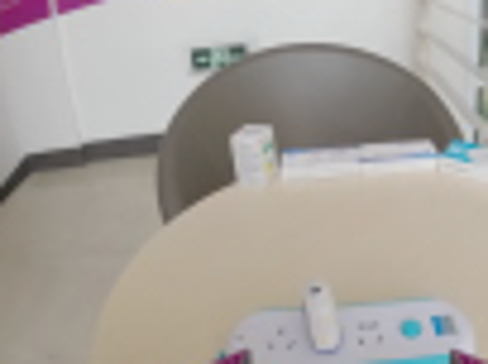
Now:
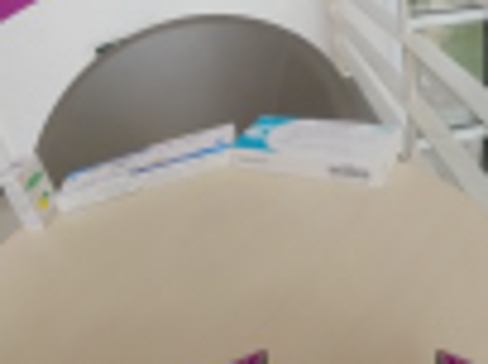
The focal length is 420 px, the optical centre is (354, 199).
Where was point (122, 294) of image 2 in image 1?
[384, 238]
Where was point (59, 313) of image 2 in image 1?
[323, 248]
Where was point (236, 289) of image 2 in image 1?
[475, 242]
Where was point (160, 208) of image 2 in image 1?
[389, 189]
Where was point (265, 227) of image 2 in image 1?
[479, 210]
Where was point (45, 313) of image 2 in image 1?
[305, 247]
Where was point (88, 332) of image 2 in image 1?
[362, 260]
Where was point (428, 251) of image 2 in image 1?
out of view
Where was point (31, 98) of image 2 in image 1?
[115, 83]
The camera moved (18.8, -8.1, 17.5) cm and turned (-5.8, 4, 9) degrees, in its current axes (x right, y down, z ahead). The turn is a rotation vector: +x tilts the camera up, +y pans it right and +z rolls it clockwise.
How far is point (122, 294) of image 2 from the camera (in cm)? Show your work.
In image 1: (384, 238)
Lens distortion: too large to triangulate
Depth by eye ≈ 28.9 cm
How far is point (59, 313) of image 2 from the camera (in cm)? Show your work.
In image 1: (323, 248)
Lens distortion: too large to triangulate
Depth by eye ≈ 27.6 cm
